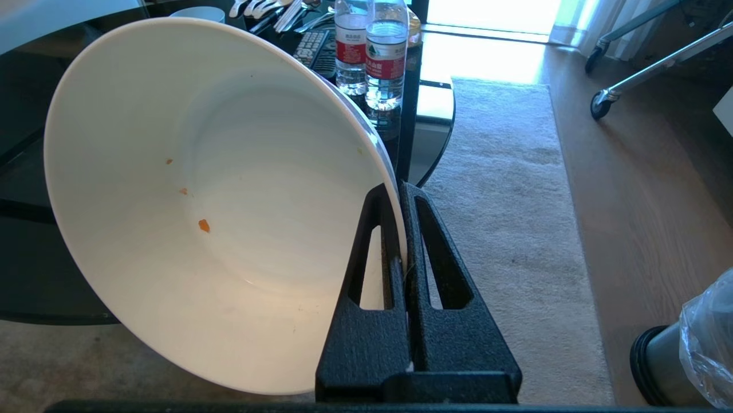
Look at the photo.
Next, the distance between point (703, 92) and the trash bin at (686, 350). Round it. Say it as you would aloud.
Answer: One hundred forty-six centimetres
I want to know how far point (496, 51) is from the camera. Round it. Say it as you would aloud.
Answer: One hundred seventy-four centimetres
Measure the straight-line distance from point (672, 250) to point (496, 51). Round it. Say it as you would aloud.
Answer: One hundred sixteen centimetres
